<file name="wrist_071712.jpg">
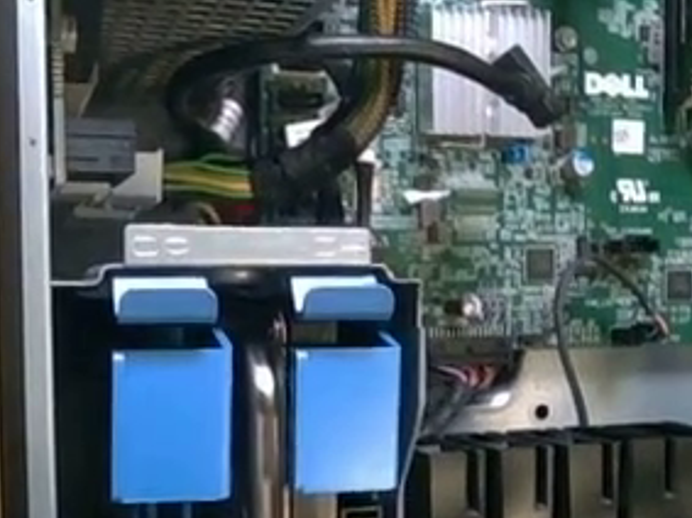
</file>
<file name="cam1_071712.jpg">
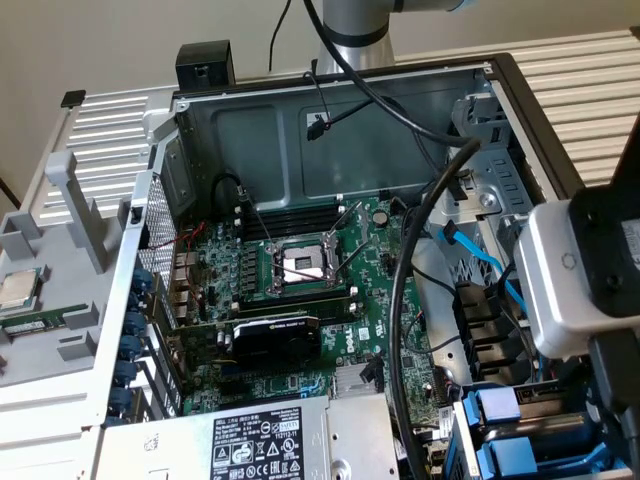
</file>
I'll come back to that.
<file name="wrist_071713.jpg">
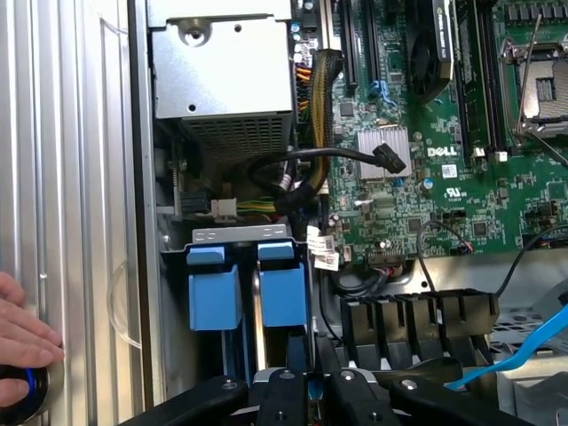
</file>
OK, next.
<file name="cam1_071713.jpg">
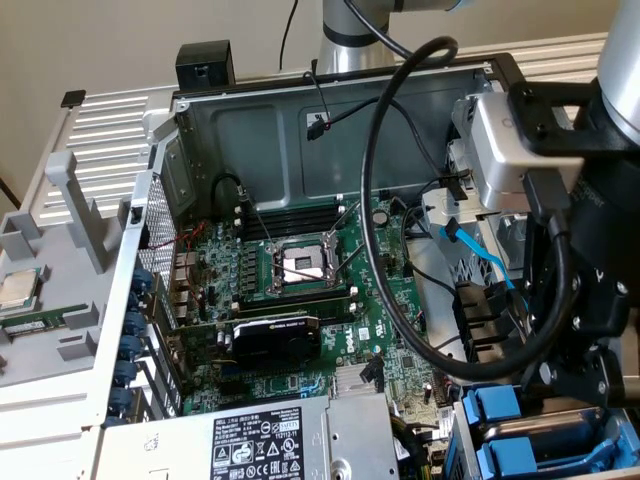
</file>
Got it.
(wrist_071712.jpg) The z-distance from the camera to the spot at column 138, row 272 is 160 millimetres.
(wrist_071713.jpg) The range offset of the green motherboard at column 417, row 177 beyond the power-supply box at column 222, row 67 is 146 millimetres.
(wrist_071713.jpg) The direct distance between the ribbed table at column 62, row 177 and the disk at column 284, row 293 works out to 275 millimetres.
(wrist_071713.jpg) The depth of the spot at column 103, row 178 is 328 millimetres.
